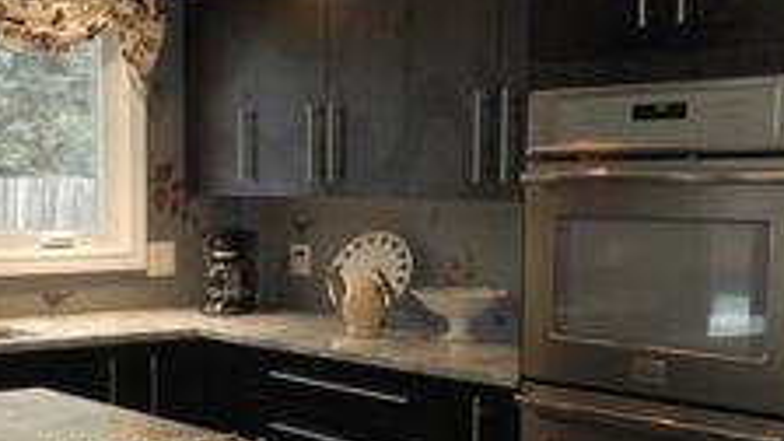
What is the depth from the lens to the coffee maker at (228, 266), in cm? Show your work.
Opposite edges: (229, 226), (228, 315)
True size across the line of sight ~ 31.0 cm
Apparent size = sqrt((229 - 228)**2 + (315 - 226)**2) = 89 px
Focal length ~ 1430 px
Depth = focal length * true size / apparent size = 1430 * 31.0 / 89 = 498.1 cm
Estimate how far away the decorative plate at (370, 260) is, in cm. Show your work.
Opposite edges: (331, 264), (415, 264)
True size across the line of sight ~ 27.9 cm
Apparent size = 415 - 331 = 84 px
Depth = focal length * true size / apparent size = 1430 * 27.9 / 84 = 475.0 cm
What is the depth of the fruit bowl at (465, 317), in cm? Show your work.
Opposite edges: (410, 295), (508, 295)
True size across the line of sight ~ 28.8 cm
Apparent size = 508 - 410 = 98 px
Depth = focal length * true size / apparent size = 1430 * 28.8 / 98 = 420.2 cm
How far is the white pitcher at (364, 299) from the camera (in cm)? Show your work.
Opposite edges: (362, 268), (362, 338)
True size across the line of sight ~ 21.7 cm
Apparent size = 338 - 268 = 70 px
Depth = focal length * true size / apparent size = 1430 * 21.7 / 70 = 443.3 cm
